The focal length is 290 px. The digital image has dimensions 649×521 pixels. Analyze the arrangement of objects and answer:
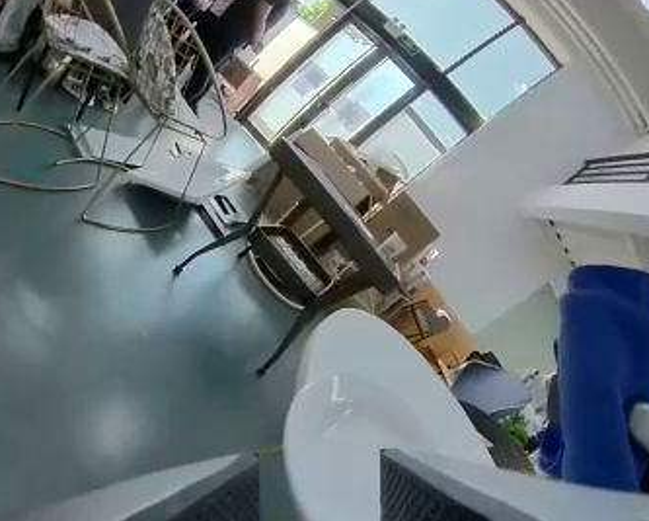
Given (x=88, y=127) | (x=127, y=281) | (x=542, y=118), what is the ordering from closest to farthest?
(x=127, y=281) → (x=88, y=127) → (x=542, y=118)

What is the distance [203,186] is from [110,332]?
887mm

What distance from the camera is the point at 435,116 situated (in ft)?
13.084

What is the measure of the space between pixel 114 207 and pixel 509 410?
5.899ft

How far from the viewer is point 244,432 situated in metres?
0.826

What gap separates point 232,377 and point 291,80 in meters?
4.616

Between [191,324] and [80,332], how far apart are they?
15.72 inches

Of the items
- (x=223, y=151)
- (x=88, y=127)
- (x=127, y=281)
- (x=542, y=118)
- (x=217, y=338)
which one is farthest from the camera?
(x=542, y=118)

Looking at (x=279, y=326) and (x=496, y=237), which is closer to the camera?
(x=279, y=326)

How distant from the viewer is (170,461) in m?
0.584

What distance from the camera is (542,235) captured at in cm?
375.2

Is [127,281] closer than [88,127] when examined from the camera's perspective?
Yes

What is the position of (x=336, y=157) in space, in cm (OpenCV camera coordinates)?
(10.3, -90.9, 257.8)

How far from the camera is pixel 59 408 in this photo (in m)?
0.470

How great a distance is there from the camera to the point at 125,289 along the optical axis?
86.4 cm

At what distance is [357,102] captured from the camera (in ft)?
13.690

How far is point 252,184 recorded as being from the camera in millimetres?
2845

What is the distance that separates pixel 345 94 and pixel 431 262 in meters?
2.740

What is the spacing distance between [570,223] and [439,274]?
1860 mm

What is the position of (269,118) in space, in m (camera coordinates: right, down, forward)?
(-0.825, -2.228, 4.444)

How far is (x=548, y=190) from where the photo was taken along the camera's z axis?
11.152 feet

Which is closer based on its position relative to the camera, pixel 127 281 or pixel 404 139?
pixel 127 281

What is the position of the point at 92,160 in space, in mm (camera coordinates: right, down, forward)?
(-1037, -491, 1131)
